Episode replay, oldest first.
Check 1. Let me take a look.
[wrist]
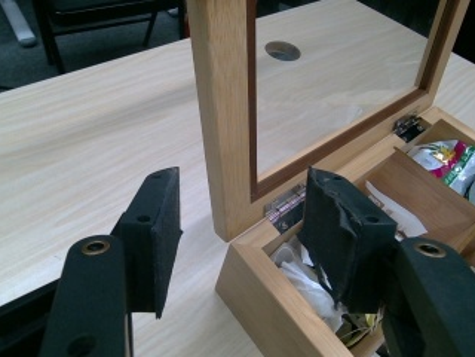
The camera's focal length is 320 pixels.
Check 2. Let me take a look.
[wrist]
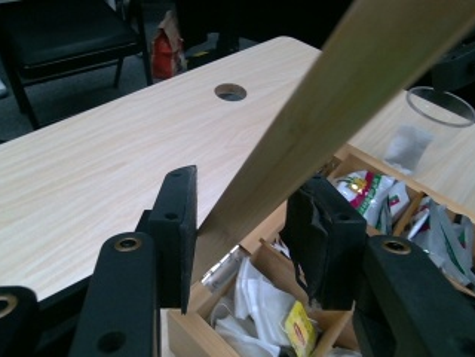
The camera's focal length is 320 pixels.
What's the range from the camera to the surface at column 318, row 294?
Depth: 8.1 cm.

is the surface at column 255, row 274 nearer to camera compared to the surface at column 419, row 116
yes

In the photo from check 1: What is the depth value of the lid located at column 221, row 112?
Depth: 13.1 cm.

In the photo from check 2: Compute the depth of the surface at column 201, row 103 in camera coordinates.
Approximately 46.3 cm.

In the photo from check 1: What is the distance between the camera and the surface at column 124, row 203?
It's roughly 26.1 cm from the lens.

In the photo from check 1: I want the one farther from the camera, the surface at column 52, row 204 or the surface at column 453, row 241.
It's the surface at column 52, row 204.

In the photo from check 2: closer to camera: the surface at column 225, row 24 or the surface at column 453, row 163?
The closer one is the surface at column 453, row 163.

